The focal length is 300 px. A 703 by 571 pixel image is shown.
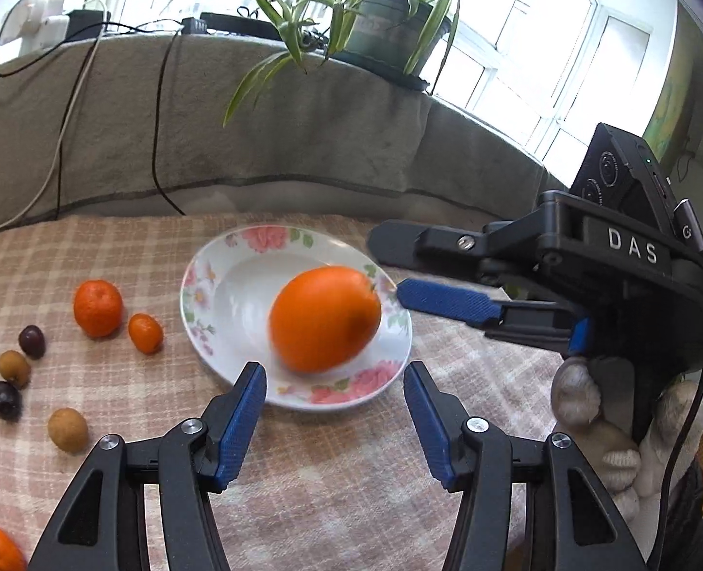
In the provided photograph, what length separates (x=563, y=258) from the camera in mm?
67

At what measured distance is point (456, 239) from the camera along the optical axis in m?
0.097

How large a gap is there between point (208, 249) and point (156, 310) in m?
0.065

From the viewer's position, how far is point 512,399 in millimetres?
254

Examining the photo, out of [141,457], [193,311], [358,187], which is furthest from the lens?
[358,187]

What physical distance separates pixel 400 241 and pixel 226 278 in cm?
16.3

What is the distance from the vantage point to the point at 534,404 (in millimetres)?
260

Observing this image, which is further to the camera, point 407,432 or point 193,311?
point 407,432

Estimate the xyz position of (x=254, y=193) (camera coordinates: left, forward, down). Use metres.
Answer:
(0.117, 0.339, -0.113)

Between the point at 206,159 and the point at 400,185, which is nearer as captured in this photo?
the point at 206,159

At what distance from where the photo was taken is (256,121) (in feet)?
0.887

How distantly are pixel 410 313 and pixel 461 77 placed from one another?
1.387 metres

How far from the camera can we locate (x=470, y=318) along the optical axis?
152mm

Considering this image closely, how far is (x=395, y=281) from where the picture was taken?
335 mm

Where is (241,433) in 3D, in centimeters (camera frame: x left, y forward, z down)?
(3.4, 7.9, 4.6)

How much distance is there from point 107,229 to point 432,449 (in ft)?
1.087

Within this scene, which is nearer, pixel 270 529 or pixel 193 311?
pixel 270 529

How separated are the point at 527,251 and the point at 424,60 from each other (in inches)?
12.41

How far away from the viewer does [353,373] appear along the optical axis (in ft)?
0.666

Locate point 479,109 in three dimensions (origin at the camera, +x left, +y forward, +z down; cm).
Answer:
(-67.1, 124.0, -90.2)

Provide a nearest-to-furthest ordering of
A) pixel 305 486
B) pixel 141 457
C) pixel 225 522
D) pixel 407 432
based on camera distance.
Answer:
pixel 141 457 → pixel 225 522 → pixel 305 486 → pixel 407 432

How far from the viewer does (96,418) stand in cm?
12.1
